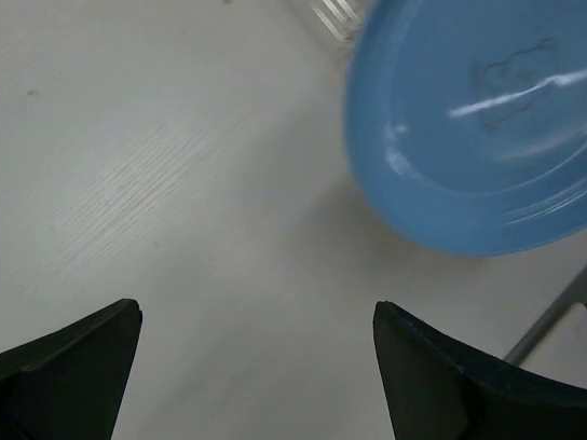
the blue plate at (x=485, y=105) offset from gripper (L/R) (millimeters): right: 118
